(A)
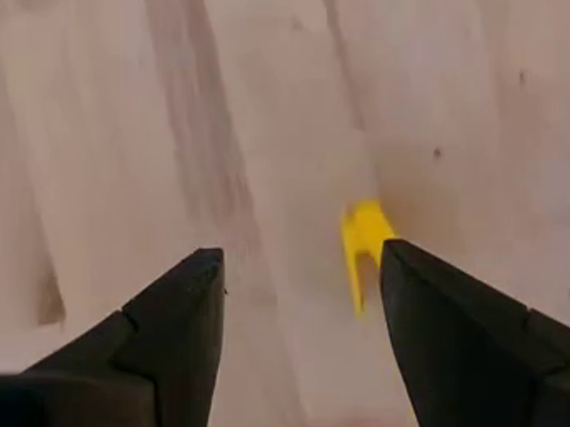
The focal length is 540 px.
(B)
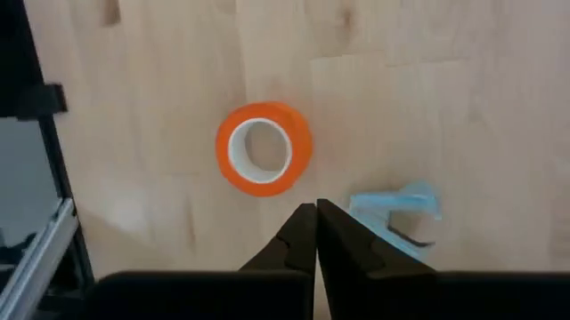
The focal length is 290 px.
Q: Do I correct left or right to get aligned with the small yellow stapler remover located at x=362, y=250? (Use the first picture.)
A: Right.
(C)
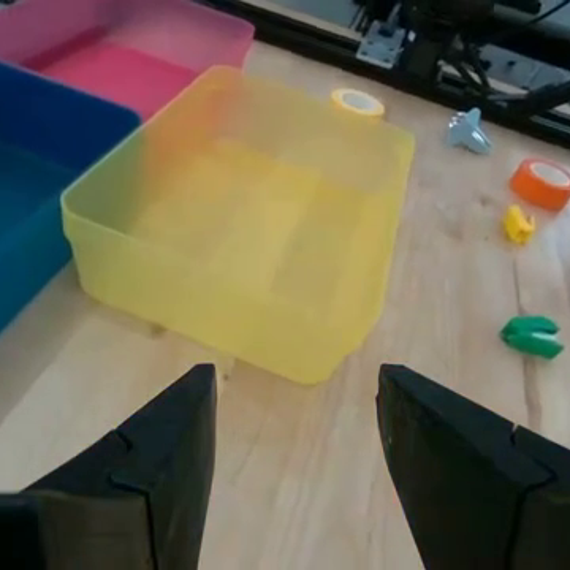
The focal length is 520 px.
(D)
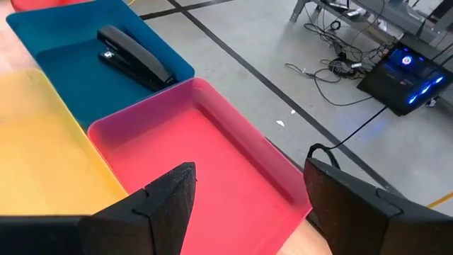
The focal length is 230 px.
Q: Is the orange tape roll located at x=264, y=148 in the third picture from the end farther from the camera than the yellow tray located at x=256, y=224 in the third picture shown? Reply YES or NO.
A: NO.
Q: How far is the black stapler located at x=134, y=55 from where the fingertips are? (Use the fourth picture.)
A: 35 cm.
